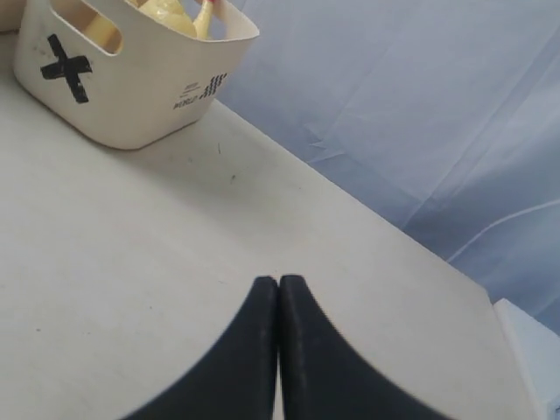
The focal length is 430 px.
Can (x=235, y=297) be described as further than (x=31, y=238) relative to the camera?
Yes

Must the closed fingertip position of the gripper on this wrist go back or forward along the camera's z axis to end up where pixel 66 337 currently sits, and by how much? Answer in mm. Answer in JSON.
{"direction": "forward", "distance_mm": 158}

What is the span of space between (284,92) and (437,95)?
26.5 cm

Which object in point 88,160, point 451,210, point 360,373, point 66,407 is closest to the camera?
point 360,373

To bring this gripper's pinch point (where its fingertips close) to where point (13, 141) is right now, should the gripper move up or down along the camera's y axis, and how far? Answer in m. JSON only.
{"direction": "up", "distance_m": 0.075}

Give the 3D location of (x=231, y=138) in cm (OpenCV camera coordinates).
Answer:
(-6.7, -7.6, 61.5)

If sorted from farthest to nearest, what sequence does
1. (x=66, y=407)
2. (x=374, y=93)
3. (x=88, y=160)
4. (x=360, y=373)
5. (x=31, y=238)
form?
1. (x=374, y=93)
2. (x=88, y=160)
3. (x=31, y=238)
4. (x=66, y=407)
5. (x=360, y=373)

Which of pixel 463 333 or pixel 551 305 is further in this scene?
pixel 551 305

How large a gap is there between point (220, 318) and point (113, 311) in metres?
0.088

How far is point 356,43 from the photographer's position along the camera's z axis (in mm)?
727

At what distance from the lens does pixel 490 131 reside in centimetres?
72.7

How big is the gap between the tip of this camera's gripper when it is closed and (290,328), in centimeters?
3.2

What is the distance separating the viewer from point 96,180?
15.66 inches

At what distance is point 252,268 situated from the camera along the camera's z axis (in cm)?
42.9

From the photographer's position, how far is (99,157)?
424 millimetres

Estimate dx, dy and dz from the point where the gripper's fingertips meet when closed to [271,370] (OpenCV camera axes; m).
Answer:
(-0.001, -0.001, -0.044)

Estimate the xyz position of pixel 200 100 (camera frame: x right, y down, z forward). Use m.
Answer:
(-0.094, -0.110, 0.521)

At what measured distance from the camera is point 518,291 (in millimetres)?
842

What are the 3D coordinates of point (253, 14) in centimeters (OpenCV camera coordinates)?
(-4.5, -31.1, 76.1)

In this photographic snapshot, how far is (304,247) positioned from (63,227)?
10.38 inches

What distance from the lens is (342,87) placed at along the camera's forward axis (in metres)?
0.762

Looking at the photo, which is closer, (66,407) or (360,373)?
(360,373)

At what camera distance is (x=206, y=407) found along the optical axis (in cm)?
6.1

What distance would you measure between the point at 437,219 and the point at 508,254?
146mm

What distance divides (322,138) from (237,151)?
0.855 feet

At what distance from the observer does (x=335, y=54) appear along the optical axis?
744 mm

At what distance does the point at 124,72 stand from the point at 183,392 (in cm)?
36.9
